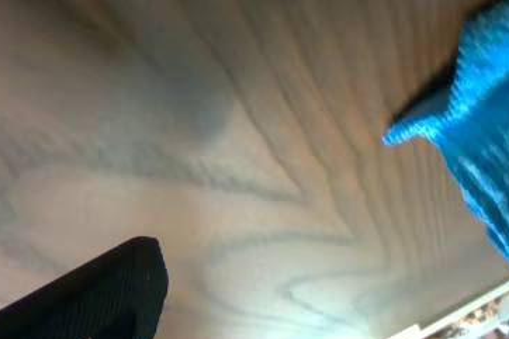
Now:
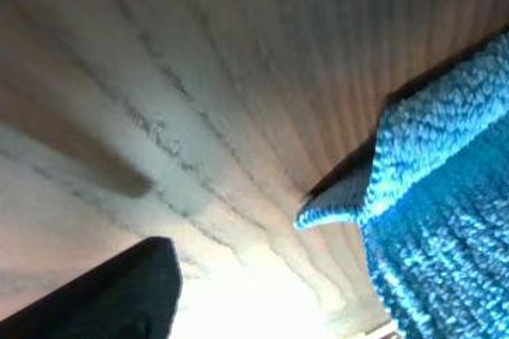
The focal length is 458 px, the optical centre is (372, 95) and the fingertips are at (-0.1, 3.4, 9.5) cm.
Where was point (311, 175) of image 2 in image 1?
[398, 92]
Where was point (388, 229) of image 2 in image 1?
[467, 133]
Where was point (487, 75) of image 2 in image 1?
out of view
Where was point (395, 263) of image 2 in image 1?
[474, 157]
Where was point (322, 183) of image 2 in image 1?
[406, 103]
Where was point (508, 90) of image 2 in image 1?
out of view
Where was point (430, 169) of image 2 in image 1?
[506, 70]
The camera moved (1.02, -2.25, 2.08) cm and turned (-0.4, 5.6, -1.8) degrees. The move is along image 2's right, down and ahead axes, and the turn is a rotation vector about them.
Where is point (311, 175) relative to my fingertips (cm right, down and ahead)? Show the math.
Match in image 1: (398, 92)
Lens distortion: small
Corrected for the turn = (398, 92) rotated by (0.4, -5.6, 1.8) degrees = (353, 89)
Parallax in y = 89 − 175 = -86 px
Pixels from centre = 89 − 95 = -6 px
Depth = (focal length × move down − pixels from centre × move ahead) ÷ parallax = (458 × (-2.25) − (-6) × 2.08) ÷ (-86) = (-1030.5 − (-12.48)) ÷ (-86) = -1018.02 ÷ (-86) = 11.8 cm
Right of the camera = (x − centre x) × depth ÷ focal length = (311 − 372) × 11.8 ÷ 458 = -1.6 cm
Down from the camera = (y − centre y) × depth ÷ focal length = (175 − 95) × 11.8 ÷ 458 = 2.1 cm
Offset = (right, down, depth) − fingertips = (-1.6, 2.1, 11.8) − (-0.1, 3.4, 9.5) = (-1.5, -1.3, 2.3) cm
Is that point where the fingertips would close? no
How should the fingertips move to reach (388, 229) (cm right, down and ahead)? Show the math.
Match in image 1: (467, 133)
Lens distortion: small
Corrected for the turn = (467, 133) rotated by (0.4, -5.6, 1.8) degrees = (420, 131)
Parallax in y = 131 − 229 = -98 px
Pixels from centre = 131 − 95 = 36 px
Depth = (focal length × move down − pixels from centre × move ahead) ÷ parallax = (458 × (-2.25) − 36 × 2.08) ÷ (-98) = (-1030.5 − 74.88) ÷ (-98) = -1105.38 ÷ (-98) = 11.3 cm
Right of the camera = (x − centre x) × depth ÷ focal length = (388 − 372) × 11.3 ÷ 458 = 0.4 cm
Down from the camera = (y − centre y) × depth ÷ focal length = (229 − 95) × 11.3 ÷ 458 = 3.3 cm
Offset = (right, down, depth) − fingertips = (0.4, 3.3, 11.3) − (-0.1, 3.4, 9.5) = (0.5, -0.1, 1.8) cm
Is that point where the fingertips would close? no
